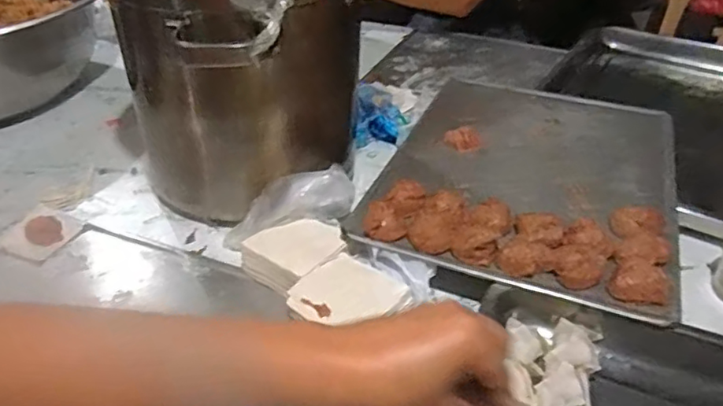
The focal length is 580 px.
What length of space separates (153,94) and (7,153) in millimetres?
349

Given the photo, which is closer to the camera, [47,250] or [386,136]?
[47,250]

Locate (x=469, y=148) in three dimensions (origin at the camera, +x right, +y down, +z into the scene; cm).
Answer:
(14.2, -7.2, 76.3)

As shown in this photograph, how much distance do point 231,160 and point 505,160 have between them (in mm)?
345

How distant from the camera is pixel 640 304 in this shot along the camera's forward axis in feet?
1.763

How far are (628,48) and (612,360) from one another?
2.764 feet

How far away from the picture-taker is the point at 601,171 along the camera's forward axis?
745 mm

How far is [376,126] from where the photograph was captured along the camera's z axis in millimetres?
844

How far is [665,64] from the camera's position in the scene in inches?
45.28

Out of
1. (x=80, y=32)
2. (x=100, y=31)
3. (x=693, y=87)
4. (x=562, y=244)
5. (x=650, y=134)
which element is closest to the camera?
(x=562, y=244)

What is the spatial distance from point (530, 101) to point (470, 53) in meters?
0.326

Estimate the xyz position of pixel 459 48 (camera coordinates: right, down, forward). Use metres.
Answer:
(0.203, -0.321, 1.204)

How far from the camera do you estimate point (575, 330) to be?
52.7 cm

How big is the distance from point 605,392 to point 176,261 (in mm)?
446

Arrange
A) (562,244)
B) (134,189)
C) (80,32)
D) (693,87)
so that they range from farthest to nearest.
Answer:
(693,87), (80,32), (134,189), (562,244)

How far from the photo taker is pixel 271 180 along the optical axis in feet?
2.173

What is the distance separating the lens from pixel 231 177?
674 millimetres

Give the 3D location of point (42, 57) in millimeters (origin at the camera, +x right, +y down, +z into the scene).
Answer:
(-537, -246, 951)

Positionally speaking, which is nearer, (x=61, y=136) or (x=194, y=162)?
(x=194, y=162)

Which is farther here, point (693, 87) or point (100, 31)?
point (100, 31)

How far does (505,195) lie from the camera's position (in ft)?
2.280

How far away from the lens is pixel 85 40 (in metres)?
0.986

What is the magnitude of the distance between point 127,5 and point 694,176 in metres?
0.981
